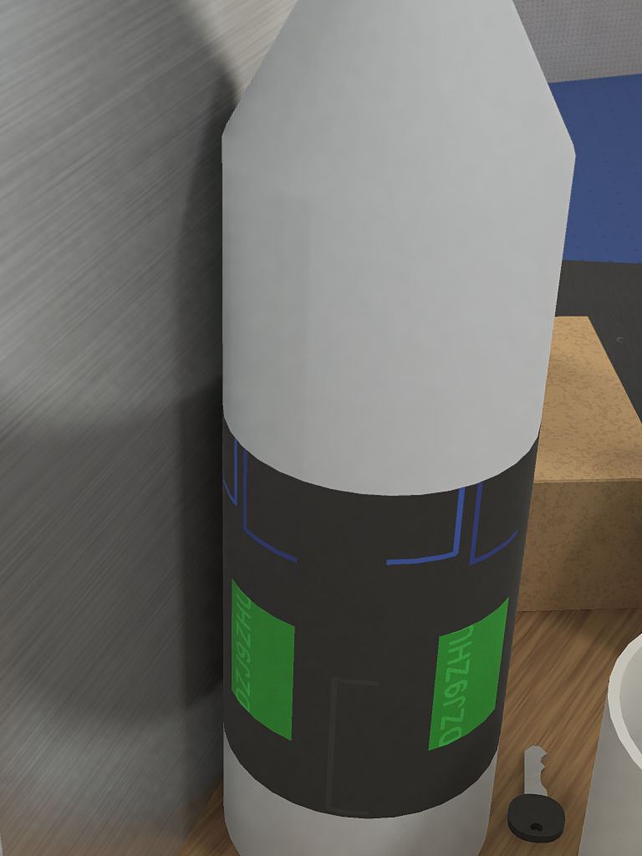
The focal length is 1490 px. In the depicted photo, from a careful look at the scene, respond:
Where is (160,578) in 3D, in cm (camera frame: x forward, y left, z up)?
(41.1, 4.4, -4.1)

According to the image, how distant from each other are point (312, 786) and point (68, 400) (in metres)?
0.159

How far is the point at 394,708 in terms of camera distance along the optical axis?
1.365 ft

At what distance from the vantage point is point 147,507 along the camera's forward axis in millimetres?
391

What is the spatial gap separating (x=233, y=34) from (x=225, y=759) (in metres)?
0.226

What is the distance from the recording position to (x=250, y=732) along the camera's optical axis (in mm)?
443

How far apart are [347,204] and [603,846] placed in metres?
0.183

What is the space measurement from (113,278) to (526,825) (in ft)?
0.810

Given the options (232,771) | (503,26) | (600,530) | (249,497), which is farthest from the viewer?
(600,530)

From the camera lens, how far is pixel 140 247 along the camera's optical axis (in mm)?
352

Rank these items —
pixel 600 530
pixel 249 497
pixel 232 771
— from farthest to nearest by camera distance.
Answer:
pixel 600 530 → pixel 232 771 → pixel 249 497

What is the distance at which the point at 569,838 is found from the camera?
0.487 metres

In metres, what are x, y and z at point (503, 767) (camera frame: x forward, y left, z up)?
(0.513, -0.063, -0.117)

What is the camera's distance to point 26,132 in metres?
0.292

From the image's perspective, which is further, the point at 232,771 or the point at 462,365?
the point at 232,771

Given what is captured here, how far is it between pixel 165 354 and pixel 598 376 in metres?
0.285

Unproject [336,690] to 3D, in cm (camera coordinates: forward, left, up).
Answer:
(41.4, -0.4, -7.3)

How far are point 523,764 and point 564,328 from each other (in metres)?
0.215

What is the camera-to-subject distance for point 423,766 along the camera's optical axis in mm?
431

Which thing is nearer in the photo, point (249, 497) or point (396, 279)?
point (396, 279)

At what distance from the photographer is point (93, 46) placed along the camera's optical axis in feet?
1.017

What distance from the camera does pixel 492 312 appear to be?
35.7cm

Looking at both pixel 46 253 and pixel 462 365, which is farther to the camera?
pixel 462 365
